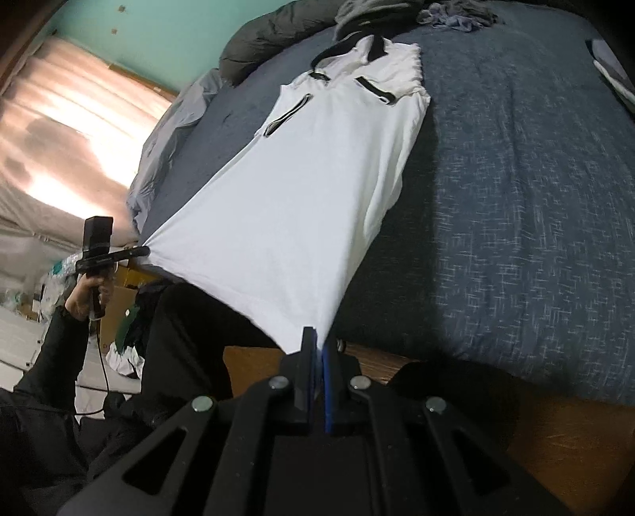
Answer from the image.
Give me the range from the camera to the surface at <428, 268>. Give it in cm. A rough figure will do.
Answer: 24 cm from the camera.
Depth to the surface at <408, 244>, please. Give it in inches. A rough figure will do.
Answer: 10 in, roughly.
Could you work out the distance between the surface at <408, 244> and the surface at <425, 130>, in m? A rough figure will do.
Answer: 0.19 m
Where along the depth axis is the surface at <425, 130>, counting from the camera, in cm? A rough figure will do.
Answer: It's about 30 cm away.
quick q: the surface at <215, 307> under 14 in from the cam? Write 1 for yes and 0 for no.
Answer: 0
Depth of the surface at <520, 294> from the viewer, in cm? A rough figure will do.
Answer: 17 cm, roughly.
